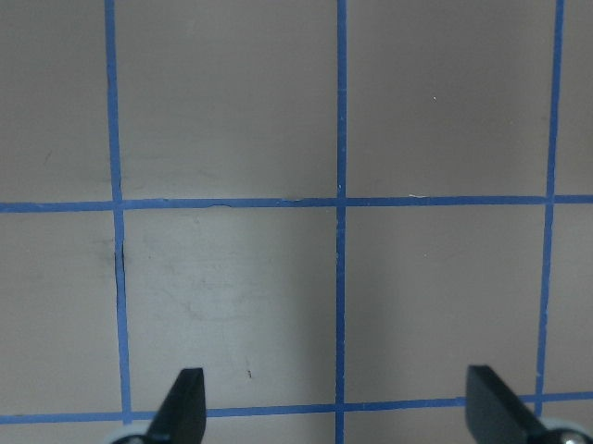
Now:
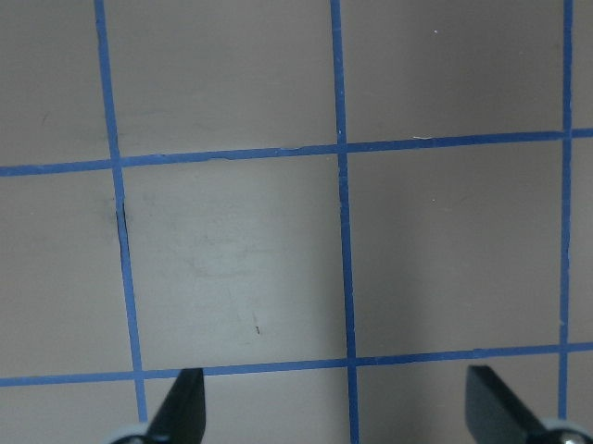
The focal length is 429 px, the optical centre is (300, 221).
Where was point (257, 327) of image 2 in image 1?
[249, 372]
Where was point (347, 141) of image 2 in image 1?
[347, 195]
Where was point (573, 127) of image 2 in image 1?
[555, 193]
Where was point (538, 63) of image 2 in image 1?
[527, 132]
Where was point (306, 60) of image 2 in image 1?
[311, 117]
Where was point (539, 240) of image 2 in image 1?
[521, 296]
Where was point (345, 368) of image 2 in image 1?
[333, 413]
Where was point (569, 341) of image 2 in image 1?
[544, 392]
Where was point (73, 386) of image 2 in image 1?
[59, 425]
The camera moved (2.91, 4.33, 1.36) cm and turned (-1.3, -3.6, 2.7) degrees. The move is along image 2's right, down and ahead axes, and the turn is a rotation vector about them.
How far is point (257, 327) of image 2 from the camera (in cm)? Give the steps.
Same point in image 1: (249, 372)
Lens distortion: small
Corrected for the turn = (249, 372) rotated by (1.3, 3.6, -2.7) degrees = (283, 362)
Parallax in y = 362 - 327 = 35 px
Pixels from centre = 362 - 221 = 141 px
Depth = (focal length * move down - pixels from centre * move ahead) / parallax = (429 * 4.33 - 141 * 1.36) / 35 = (1857.57 - 191.76) / 35 = 1665.81 / 35 = 47.6 cm
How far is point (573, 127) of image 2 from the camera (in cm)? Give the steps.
Same point in image 1: (555, 193)
Lens distortion: small
Corrected for the turn = (555, 193) rotated by (1.3, 3.6, -2.7) degrees = (592, 169)
Parallax in y = 169 - 127 = 42 px
Pixels from centre = 169 - 221 = -52 px
Depth = (focal length * move down - pixels from centre * move ahead) / parallax = (429 * 4.33 - (-52) * 1.36) / 42 = (1857.57 - (-70.72)) / 42 = 1928.29 / 42 = 45.9 cm
